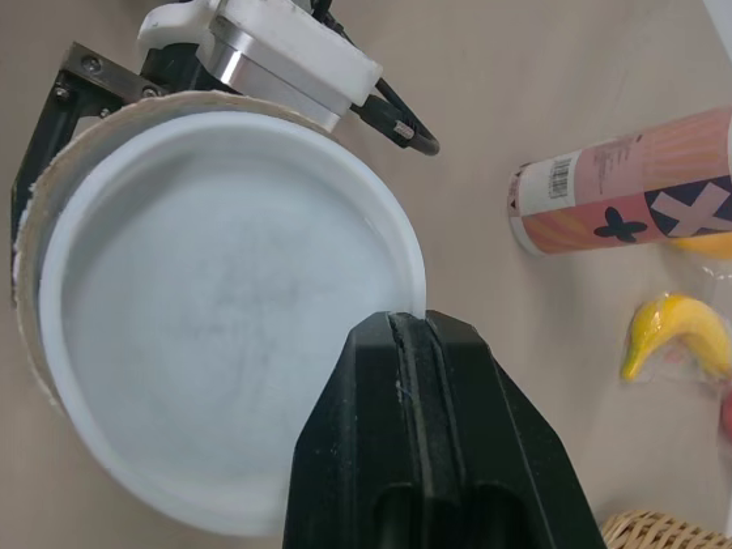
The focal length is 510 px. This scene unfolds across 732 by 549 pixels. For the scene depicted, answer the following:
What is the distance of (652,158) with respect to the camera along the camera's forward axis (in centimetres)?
27.1

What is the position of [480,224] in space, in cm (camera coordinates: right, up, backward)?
(7.3, 3.2, -32.8)

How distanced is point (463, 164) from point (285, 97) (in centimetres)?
20.4

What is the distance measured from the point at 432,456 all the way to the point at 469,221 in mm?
274

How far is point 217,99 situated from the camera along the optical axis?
93 mm

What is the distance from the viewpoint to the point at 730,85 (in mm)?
585

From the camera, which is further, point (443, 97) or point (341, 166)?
point (443, 97)

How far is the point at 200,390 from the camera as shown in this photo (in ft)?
0.327

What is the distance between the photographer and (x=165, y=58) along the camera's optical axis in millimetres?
174

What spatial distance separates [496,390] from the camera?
0.068 m

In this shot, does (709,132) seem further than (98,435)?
Yes

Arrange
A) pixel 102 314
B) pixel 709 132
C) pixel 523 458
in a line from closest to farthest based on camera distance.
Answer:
1. pixel 523 458
2. pixel 102 314
3. pixel 709 132

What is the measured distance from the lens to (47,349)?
0.076 meters

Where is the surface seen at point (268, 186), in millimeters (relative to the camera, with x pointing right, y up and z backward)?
(-19, 18, -103)

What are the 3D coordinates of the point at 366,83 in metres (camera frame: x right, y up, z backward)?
(0.000, 0.051, -0.137)

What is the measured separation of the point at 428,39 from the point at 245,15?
21.3 cm

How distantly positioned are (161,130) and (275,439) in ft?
0.202

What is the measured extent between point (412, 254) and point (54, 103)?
12.4 cm

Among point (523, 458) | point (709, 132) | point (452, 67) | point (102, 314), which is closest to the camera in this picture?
point (523, 458)

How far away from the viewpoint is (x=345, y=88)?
13.4 cm

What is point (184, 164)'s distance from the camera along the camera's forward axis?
9.2 cm

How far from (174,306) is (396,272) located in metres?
0.045

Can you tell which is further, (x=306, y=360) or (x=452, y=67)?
(x=452, y=67)
